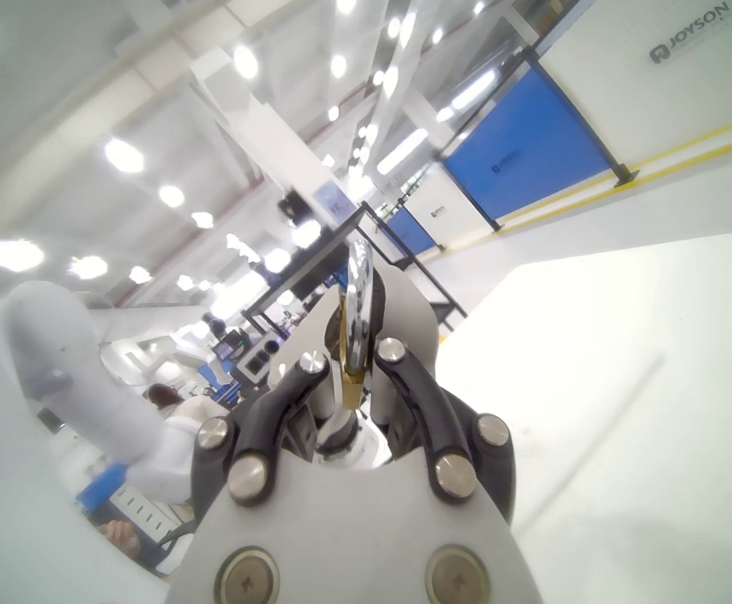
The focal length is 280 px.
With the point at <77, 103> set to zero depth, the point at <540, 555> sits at -2.72 m.
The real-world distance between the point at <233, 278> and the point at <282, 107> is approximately 3.61 m.
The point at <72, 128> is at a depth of 2.98 m.
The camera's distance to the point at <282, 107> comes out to 4.61 m.
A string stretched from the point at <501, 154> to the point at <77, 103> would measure 4.83 m.
